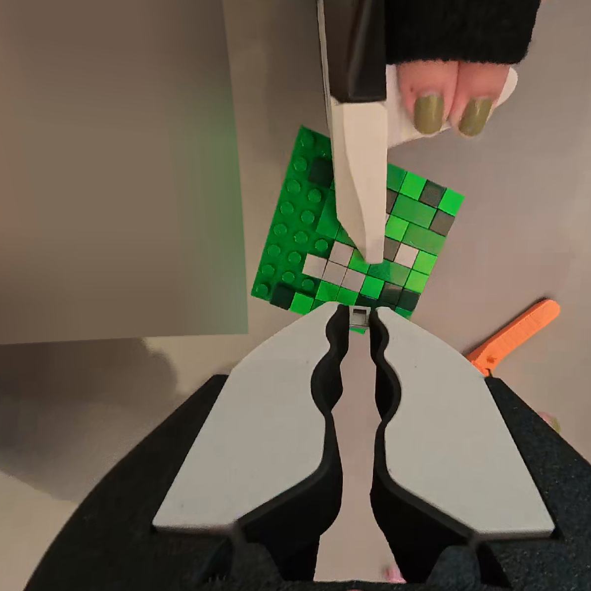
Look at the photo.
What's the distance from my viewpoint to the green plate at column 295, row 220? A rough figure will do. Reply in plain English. Measured from the camera, the green plate at column 295, row 220 is 15 centimetres away.
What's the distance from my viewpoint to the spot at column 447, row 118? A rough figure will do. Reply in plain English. Measured from the camera, the spot at column 447, row 118 is 13 centimetres away.
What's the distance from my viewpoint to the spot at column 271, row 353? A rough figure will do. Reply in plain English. Measured from the camera, the spot at column 271, row 353 is 10 centimetres away.
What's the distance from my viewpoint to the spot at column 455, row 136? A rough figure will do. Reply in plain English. Measured from the camera, the spot at column 455, row 136 is 22 centimetres away.
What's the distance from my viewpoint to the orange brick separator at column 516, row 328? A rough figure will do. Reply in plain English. Measured from the camera, the orange brick separator at column 516, row 328 is 24 centimetres away.
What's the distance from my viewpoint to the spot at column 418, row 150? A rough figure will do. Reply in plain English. Measured from the camera, the spot at column 418, row 150 is 22 centimetres away.
